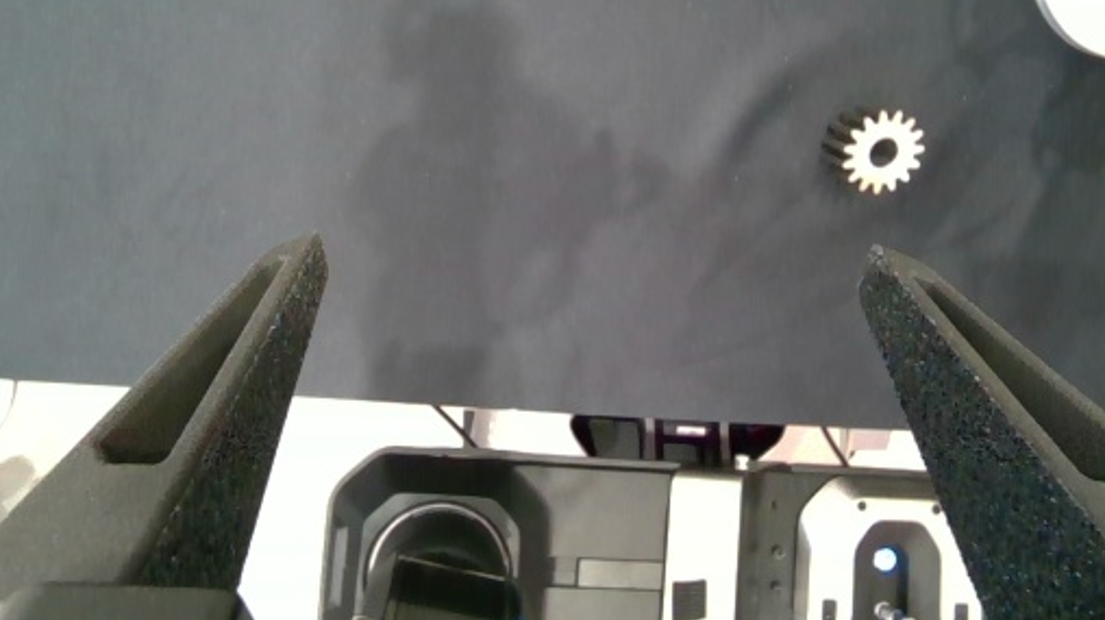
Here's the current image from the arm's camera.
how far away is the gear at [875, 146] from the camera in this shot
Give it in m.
0.36 metres

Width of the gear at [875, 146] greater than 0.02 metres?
yep

